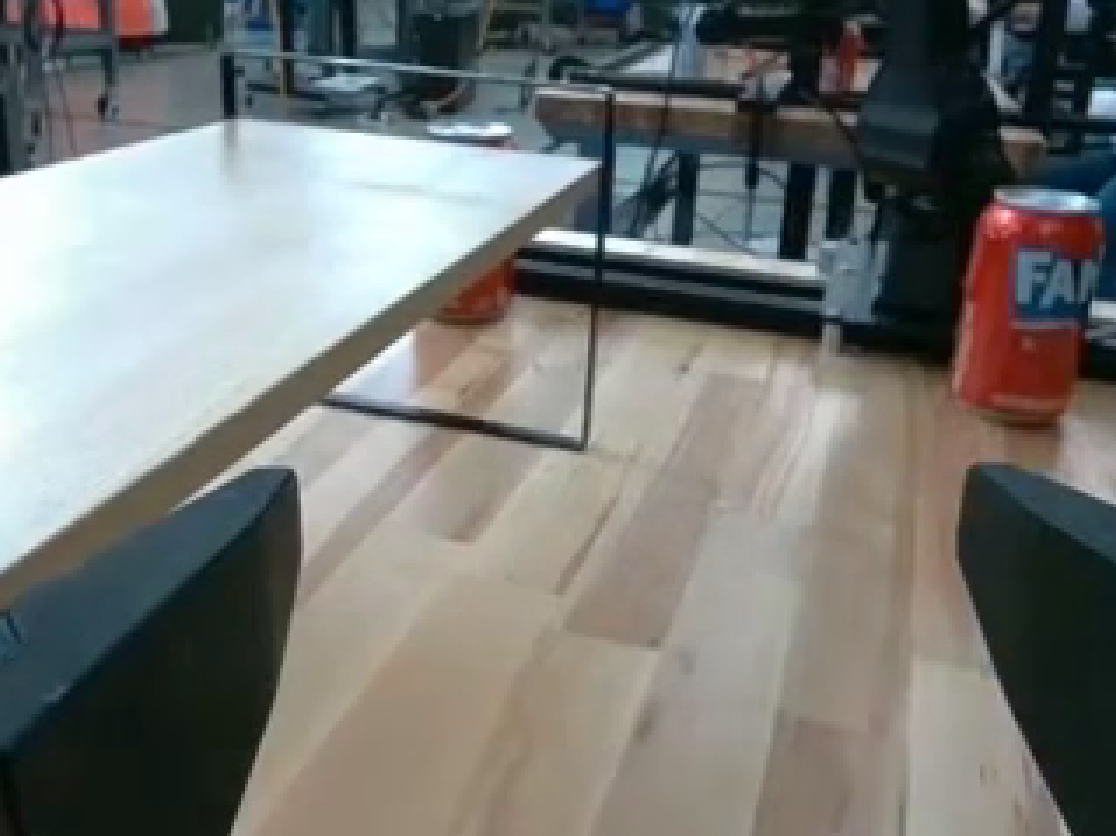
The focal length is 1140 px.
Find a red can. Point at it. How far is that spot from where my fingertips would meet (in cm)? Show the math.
Where the fingertips would meet: pixel (645, 522), depth ≈ 11.0 cm
Red can: pixel (1033, 264), depth ≈ 61.4 cm
Forward = object depth − fingertip depth = 61.4 − 11.0 = 50.4 cm
Right of the fingertips ≈ 25.8 cm
Down from the fingertips ≈ -5.1 cm
Straight-line distance = √(forward² + right² + down²) = √(50.4² + 25.8² + (-5.1)²) = 56.8 cm
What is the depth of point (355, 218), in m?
0.409
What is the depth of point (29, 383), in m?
0.255
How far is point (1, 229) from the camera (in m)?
0.371
